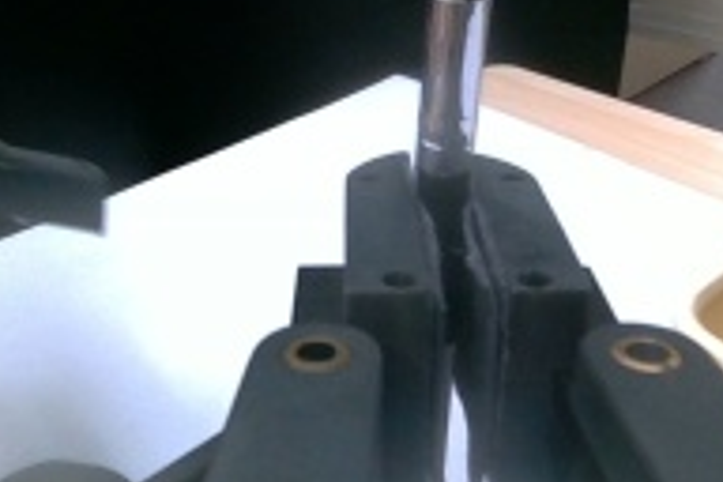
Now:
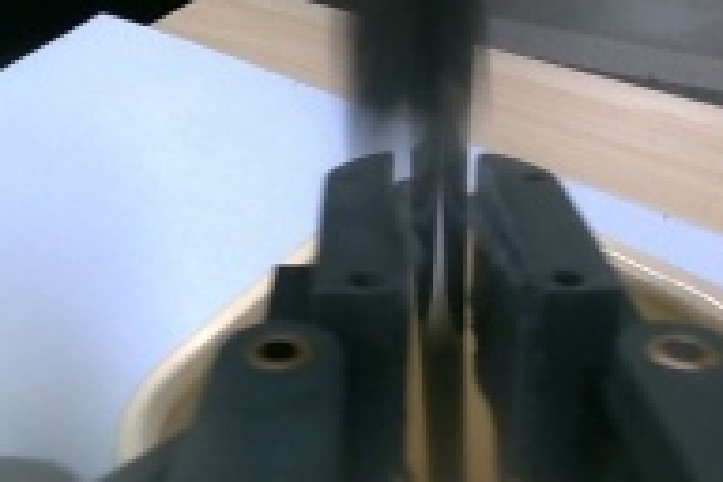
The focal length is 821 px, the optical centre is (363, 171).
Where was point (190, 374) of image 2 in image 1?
[717, 297]
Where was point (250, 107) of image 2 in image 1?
[547, 163]
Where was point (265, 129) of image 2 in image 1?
[565, 183]
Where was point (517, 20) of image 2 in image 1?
hidden
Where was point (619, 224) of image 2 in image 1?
out of view
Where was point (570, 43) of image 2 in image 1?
out of view
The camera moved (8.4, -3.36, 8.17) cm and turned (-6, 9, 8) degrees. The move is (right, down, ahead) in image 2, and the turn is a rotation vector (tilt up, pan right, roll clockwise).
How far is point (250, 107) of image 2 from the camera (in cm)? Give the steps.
Same point in image 1: (547, 163)
Lens distortion: small
With the camera's turn undone = (547, 163) rotated by (6, -9, -8) degrees = (408, 62)
Parallax in x = 408 − 250 = 158 px
Pixels from centre = 408 − 363 = 45 px
Depth = (focal length × move right − pixels from centre × move ahead) / parallax = (821 × 8.4 − 45 × 8.17) / 158 = (6896.4 − 367.65) / 158 = 6528.75 / 158 = 41.3 cm
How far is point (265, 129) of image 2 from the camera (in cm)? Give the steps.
Same point in image 1: (565, 183)
Lens distortion: small
With the camera's turn undone = (565, 183) rotated by (6, -9, -8) degrees = (427, 79)
Parallax in x = 427 − 265 = 162 px
Pixels from centre = 427 − 363 = 64 px
Depth = (focal length × move right − pixels from centre × move ahead) / parallax = (821 × 8.4 − 64 × 8.17) / 162 = (6896.4 − 522.88) / 162 = 6373.52 / 162 = 39.3 cm
